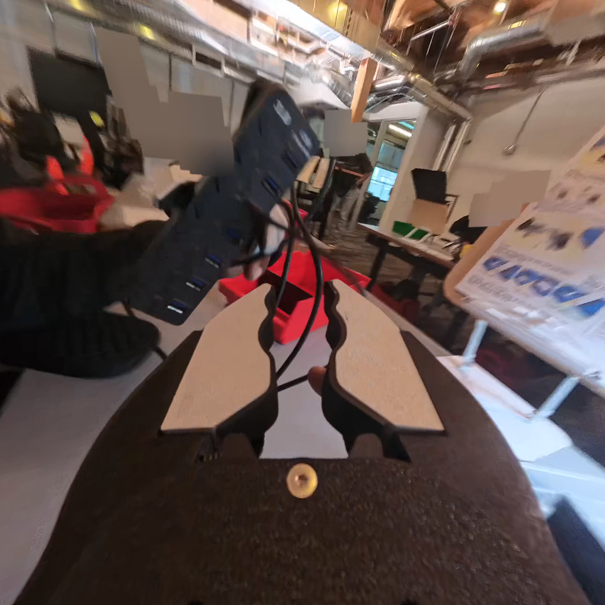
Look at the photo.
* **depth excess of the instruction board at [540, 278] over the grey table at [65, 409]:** 0.124 m
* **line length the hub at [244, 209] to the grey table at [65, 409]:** 0.311 m
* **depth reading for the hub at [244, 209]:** 0.176 m
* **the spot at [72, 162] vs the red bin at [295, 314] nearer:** the red bin at [295, 314]
